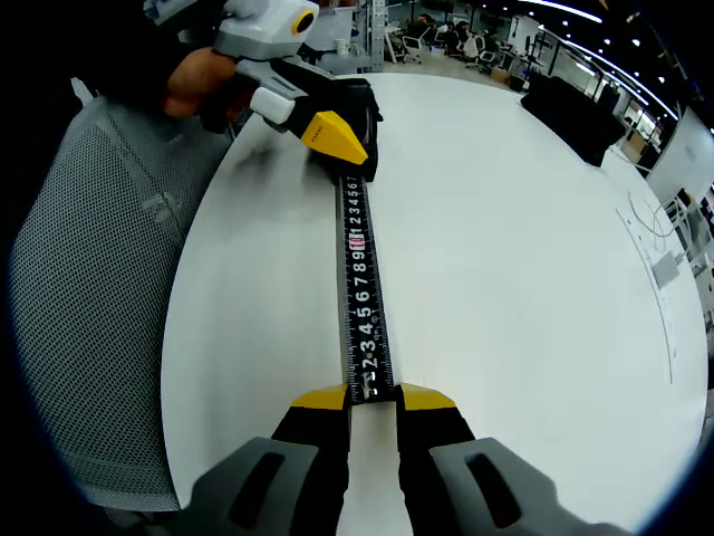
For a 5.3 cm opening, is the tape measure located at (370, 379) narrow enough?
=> yes
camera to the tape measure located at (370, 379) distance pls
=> 11.5 cm
